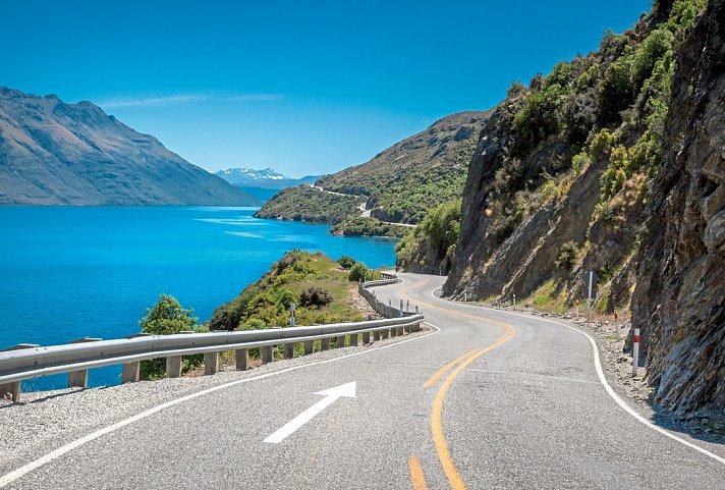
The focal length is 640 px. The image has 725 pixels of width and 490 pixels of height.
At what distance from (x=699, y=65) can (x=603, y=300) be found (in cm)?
1780

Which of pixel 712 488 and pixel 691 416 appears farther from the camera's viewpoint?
pixel 691 416

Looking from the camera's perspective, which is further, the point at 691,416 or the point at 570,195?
the point at 570,195

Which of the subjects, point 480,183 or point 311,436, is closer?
point 311,436

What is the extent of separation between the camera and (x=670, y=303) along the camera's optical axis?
13.0m

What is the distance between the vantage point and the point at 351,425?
761cm

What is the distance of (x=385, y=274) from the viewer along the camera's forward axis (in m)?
72.8

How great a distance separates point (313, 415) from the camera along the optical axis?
316 inches

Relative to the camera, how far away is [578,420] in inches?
347

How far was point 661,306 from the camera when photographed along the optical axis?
14.2 meters

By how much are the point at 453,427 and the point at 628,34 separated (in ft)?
168

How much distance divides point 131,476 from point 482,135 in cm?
5989

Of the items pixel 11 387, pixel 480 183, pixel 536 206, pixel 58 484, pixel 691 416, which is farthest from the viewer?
pixel 480 183

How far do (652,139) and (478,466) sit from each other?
3175 cm

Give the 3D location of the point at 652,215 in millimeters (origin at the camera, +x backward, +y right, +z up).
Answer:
(-18031, 8152, 831)

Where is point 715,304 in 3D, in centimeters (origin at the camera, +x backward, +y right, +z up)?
(-1063, 585, -98)

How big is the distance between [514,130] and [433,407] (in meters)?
50.3

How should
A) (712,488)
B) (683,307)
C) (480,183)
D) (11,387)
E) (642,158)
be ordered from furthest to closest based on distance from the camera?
(480,183) → (642,158) → (683,307) → (11,387) → (712,488)

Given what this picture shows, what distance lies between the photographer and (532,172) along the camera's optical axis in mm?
51375

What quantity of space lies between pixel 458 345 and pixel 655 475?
13.1 m

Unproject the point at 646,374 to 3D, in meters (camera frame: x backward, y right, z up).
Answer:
(-13.45, 5.95, -2.71)

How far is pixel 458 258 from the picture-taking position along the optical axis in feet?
184

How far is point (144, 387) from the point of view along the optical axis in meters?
9.43
